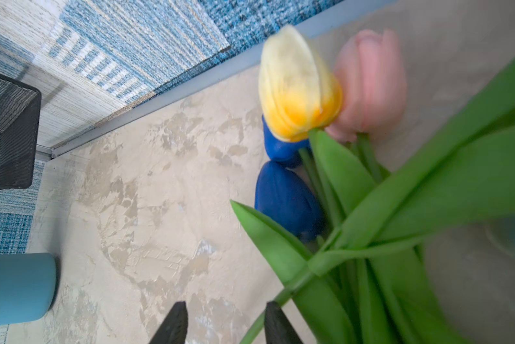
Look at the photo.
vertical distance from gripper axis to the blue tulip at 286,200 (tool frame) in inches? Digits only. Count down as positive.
-1.4
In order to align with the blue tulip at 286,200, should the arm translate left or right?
right
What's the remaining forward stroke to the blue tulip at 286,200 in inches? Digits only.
1.3
